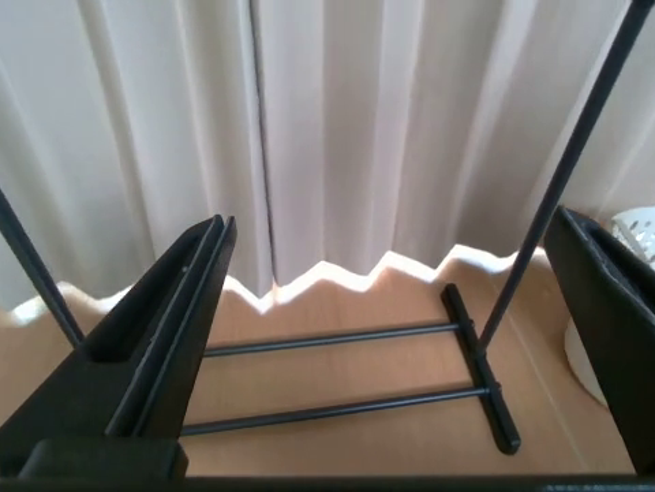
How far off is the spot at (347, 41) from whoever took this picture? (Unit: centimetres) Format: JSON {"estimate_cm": 73.8}
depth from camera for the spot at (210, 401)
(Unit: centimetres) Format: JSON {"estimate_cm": 92.2}
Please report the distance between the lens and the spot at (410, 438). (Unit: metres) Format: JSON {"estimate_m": 0.867}
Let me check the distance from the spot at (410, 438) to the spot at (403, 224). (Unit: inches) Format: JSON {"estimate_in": 19.3}
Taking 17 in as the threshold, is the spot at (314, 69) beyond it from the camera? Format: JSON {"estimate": true}
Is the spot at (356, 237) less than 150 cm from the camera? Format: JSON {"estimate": true}
